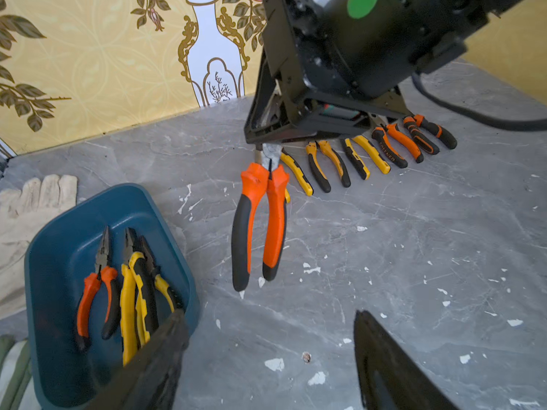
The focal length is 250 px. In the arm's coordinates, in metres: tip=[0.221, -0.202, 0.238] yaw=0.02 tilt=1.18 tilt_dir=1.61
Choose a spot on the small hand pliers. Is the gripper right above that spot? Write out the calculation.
Small hand pliers: at (105, 274)
Where the gripper would land: (277, 379)
Offset right in the picture ≈ -0.233 m
Offset up in the picture ≈ 0.108 m
Picture right, in the arm's axes = (cos(yaw), sin(yaw)) = (cos(0.02), sin(0.02)) = (1.000, 0.020)
Picture up, in the arm's axes = (-sin(yaw), cos(yaw)) = (-0.020, 1.000)
Move = offset right * picture right + offset up * picture up = -0.233 * (1.000, 0.020) + 0.108 * (-0.020, 1.000) = (-0.235, 0.103) m
New position = tip + move = (0.221, -0.202) + (-0.235, 0.103) = (-0.014, -0.099) m
Distance to move = sqrt((-0.235)^2 + 0.103^2) = 0.257 m
Lined up (within 0.02 m)? 0.257 >= 0.02, so no
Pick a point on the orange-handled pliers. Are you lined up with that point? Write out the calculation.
Orange-handled pliers: at (265, 178)
Where the gripper would land: (277, 379)
Offset right in the picture ≈ -0.003 m
Offset up in the picture ≈ 0.102 m
Picture right, in the arm's axes = (cos(yaw), sin(yaw)) = (cos(0.02), sin(0.02)) = (1.000, 0.020)
Picture up, in the arm's axes = (-sin(yaw), cos(yaw)) = (-0.020, 1.000)
Move = offset right * picture right + offset up * picture up = -0.003 * (1.000, 0.020) + 0.102 * (-0.020, 1.000) = (-0.005, 0.102) m
New position = tip + move = (0.221, -0.202) + (-0.005, 0.102) = (0.216, -0.100) m
Distance to move = sqrt((-0.005)^2 + 0.102^2) = 0.102 m
Lined up (within 0.02 m)? 0.102 >= 0.02, so no
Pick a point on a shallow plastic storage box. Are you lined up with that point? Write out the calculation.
Shallow plastic storage box: at (70, 376)
Where the gripper would land: (277, 379)
Offset right in the picture ≈ -0.222 m
Offset up in the picture ≈ 0.001 m
Picture right, in the arm's axes = (cos(yaw), sin(yaw)) = (cos(0.02), sin(0.02)) = (1.000, 0.020)
Picture up, in the arm's axes = (-sin(yaw), cos(yaw)) = (-0.020, 1.000)
Move = offset right * picture right + offset up * picture up = -0.222 * (1.000, 0.020) + 0.001 * (-0.020, 1.000) = (-0.222, -0.003) m
New position = tip + move = (0.221, -0.202) + (-0.222, -0.003) = (-0.001, -0.205) m
Distance to move = sqrt((-0.222)^2 + (-0.003)^2) = 0.222 m
Lined up (within 0.02 m)? 0.222 >= 0.02, so no
